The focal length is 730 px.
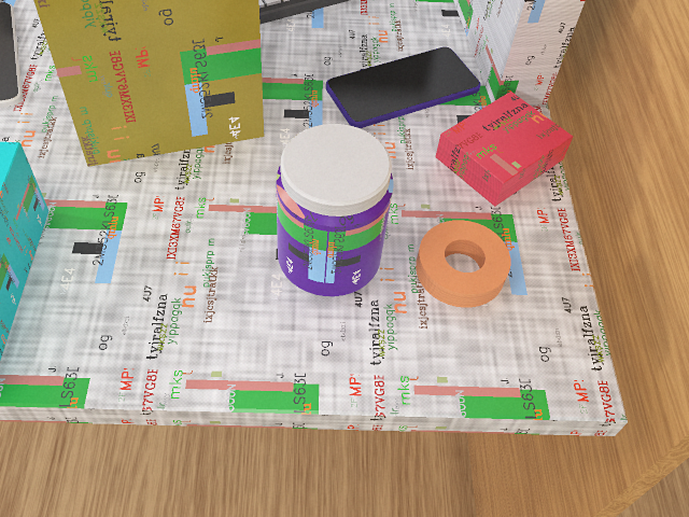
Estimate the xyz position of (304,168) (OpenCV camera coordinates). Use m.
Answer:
(-0.027, -0.061, 0.491)

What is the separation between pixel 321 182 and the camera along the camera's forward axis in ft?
1.591

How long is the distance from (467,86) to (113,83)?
0.332 m

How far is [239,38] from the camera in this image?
0.568 metres

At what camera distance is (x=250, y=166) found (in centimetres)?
64.1

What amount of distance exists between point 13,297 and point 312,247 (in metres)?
0.228

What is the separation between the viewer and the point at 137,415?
1.675 feet

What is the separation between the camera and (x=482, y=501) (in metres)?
1.066

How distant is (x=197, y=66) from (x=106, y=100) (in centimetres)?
7.9

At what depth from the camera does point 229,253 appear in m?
0.584

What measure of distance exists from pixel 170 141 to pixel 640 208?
1.302ft

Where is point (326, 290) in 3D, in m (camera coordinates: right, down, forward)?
(-0.014, 0.024, 0.552)

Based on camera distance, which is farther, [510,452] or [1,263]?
[510,452]

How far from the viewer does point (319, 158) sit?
49.7cm

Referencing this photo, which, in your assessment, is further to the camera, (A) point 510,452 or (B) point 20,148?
(A) point 510,452

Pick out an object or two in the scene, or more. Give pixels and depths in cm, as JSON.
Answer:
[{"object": "box", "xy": [503, 148], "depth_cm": 62.9}]

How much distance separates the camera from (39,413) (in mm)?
507
